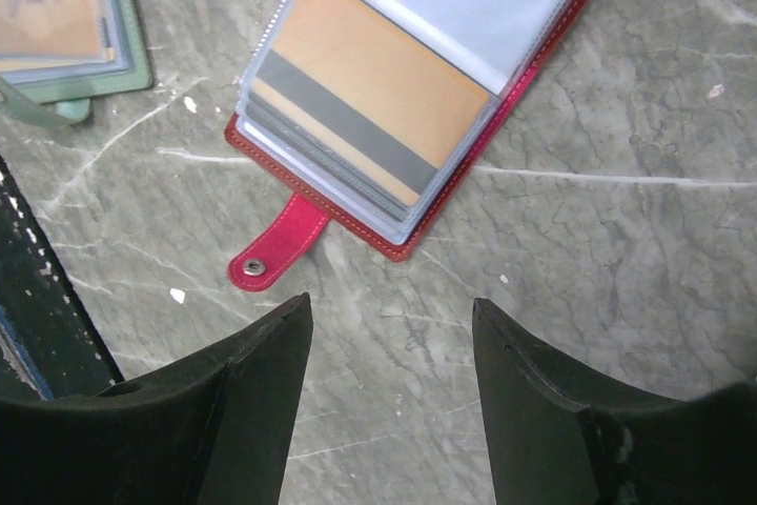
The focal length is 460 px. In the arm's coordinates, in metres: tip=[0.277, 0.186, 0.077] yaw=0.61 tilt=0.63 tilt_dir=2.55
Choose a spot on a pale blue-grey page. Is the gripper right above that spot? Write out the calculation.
Pale blue-grey page: pixel (479, 25)
Going straight down, the gripper lands at: (432, 250)
Gap right in the image ≈ 0.020 m
Gap up in the image ≈ 0.093 m
Image right, in the arm's axes = (cos(yaw), sin(yaw)) = (cos(0.61), sin(0.61)) = (0.820, 0.573)
Image up, in the arm's axes = (-sin(yaw), cos(yaw)) = (-0.573, 0.820)
Move = gap right × image right + gap up × image up = 0.020 × (0.820, 0.573) + 0.093 × (-0.573, 0.820) = (-0.037, 0.088) m
Target = tip + move = (0.277, 0.186) + (-0.037, 0.088) = (0.240, 0.274) m
Length of the move = √((-0.037)² + 0.088²) = 0.095 m
Lined up (within 0.02 m)? 0.095 ≥ 0.02, so no
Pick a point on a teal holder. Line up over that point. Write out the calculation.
Teal holder: pixel (59, 54)
Going straight down, the gripper lands at: (432, 250)
Gap right in the image ≈ -0.184 m
Gap up in the image ≈ 0.089 m
Image right, in the arm's axes = (cos(yaw), sin(yaw)) = (cos(0.61), sin(0.61)) = (0.820, 0.573)
Image up, in the arm's axes = (-sin(yaw), cos(yaw)) = (-0.573, 0.820)
Move = gap right × image right + gap up × image up = -0.184 × (0.820, 0.573) + 0.089 × (-0.573, 0.820) = (-0.202, -0.032) m
Target = tip + move = (0.277, 0.186) + (-0.202, -0.032) = (0.075, 0.154) m
Length of the move = √((-0.202)² + (-0.032)²) = 0.205 m
Lined up before the move (within 0.02 m)? 0.205 ≥ 0.02, so no
